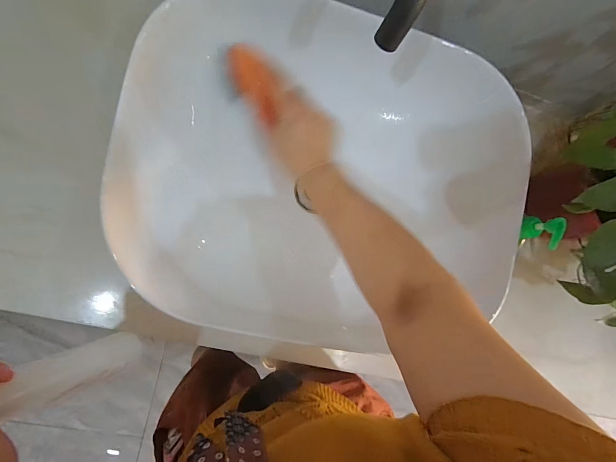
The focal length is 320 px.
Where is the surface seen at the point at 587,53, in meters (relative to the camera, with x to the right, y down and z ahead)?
(0.385, -0.244, 0.464)

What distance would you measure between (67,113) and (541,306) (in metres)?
0.884

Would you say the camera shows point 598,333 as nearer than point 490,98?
No

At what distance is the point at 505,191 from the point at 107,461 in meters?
1.455

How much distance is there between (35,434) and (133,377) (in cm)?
35.4

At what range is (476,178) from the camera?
1.509 feet

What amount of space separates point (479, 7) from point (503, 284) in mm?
370

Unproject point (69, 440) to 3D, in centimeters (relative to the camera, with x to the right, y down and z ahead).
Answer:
(-87.7, 76.9, 113.0)

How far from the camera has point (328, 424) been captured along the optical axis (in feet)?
0.809

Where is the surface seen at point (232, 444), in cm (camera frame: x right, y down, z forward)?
(-5.4, 15.3, 22.5)

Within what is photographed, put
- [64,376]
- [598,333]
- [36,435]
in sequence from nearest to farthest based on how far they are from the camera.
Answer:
1. [64,376]
2. [598,333]
3. [36,435]

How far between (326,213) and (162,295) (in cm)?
21.0

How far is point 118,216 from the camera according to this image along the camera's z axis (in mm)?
331

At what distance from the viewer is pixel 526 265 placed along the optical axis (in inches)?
23.60

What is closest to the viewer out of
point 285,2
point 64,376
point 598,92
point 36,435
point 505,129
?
point 64,376

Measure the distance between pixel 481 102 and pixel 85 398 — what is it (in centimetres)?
147.2

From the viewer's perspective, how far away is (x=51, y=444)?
110.1 cm

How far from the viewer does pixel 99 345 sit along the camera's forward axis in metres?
0.350

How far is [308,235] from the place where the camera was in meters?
0.479

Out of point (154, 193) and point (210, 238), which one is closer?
point (154, 193)

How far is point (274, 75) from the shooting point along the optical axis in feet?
1.220

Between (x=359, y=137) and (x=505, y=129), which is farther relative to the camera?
(x=359, y=137)

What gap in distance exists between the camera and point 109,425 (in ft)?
3.698
